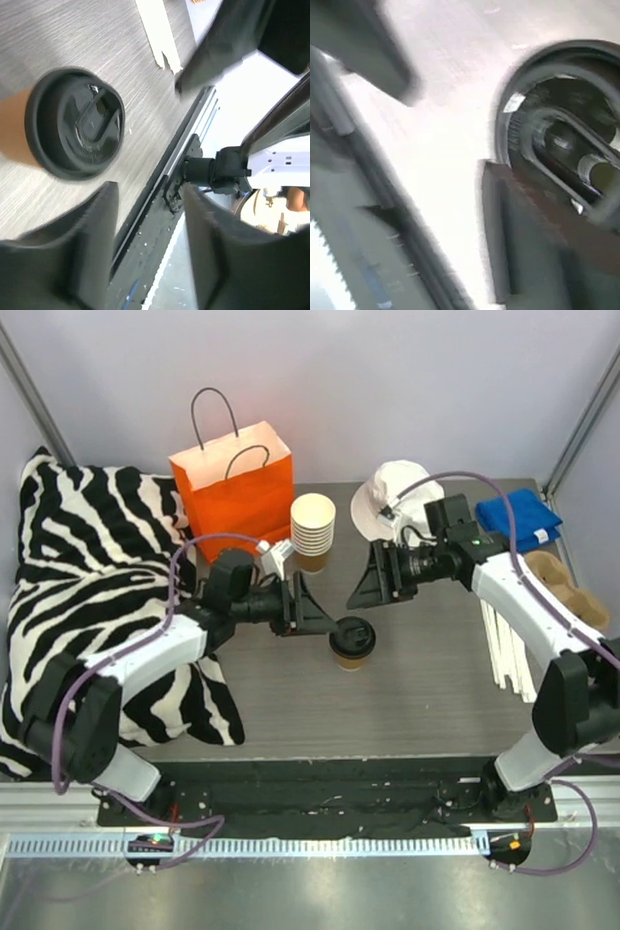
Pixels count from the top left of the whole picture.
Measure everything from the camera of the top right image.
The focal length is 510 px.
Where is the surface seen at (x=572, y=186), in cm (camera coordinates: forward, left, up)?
(21.8, -4.4, -1.3)

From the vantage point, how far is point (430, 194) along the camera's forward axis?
1.394ft

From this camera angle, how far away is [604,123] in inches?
8.10

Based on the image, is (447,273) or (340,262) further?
(340,262)

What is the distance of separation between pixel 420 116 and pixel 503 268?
305 mm

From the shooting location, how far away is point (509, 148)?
9.24 inches

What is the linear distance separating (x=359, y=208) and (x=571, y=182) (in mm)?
310

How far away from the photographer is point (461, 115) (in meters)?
0.39

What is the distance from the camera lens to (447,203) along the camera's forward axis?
414 millimetres

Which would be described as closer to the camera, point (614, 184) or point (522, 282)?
point (522, 282)

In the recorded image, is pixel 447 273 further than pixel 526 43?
Yes

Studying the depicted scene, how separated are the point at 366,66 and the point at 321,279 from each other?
40.3cm

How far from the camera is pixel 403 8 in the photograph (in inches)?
16.28

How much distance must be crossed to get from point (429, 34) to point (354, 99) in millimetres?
118

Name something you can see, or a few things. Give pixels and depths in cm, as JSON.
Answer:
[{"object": "takeout coffee", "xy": [596, 133], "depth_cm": 20.7}]

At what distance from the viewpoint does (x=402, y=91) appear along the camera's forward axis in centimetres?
21.4

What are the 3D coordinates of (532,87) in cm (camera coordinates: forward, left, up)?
(22.5, -2.9, 3.0)

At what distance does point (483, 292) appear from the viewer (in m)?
0.40
